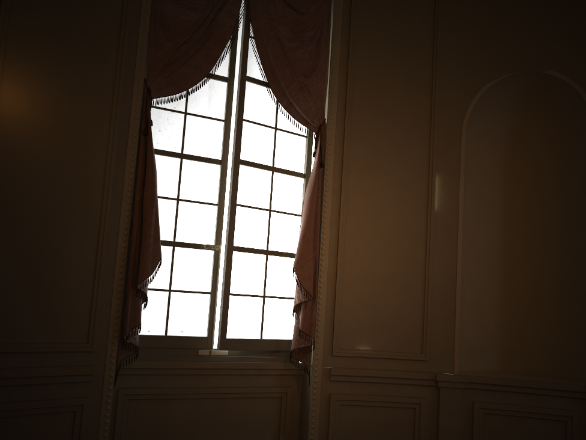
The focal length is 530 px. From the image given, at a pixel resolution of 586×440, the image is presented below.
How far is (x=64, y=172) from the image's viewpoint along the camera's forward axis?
124 inches

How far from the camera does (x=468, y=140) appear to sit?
4163 mm

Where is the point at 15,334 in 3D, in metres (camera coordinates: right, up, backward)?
(-1.49, -0.62, -2.91)

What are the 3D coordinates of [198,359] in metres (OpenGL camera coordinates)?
(-0.65, -0.95, -3.64)

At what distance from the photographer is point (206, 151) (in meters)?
3.87

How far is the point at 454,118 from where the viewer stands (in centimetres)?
401

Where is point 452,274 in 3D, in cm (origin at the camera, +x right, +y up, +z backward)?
(116, -40, -383)

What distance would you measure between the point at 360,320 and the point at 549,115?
2219 millimetres

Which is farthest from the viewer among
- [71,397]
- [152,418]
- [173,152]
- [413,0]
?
[413,0]

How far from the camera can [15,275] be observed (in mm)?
2937

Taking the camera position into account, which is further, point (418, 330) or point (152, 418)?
point (418, 330)

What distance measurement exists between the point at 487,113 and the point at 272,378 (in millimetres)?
2669

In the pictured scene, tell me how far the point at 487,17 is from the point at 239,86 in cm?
198

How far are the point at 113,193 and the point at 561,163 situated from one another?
330cm

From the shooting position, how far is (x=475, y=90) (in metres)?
4.03

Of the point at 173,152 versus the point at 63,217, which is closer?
the point at 63,217

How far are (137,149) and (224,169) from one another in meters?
0.67

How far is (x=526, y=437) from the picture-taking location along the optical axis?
3549mm

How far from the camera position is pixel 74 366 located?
10.0ft

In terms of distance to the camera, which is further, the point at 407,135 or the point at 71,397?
the point at 407,135

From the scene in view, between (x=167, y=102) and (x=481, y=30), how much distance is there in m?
2.42

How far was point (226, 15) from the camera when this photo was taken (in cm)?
381

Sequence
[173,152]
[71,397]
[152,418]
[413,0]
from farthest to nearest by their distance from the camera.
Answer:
[413,0]
[173,152]
[152,418]
[71,397]
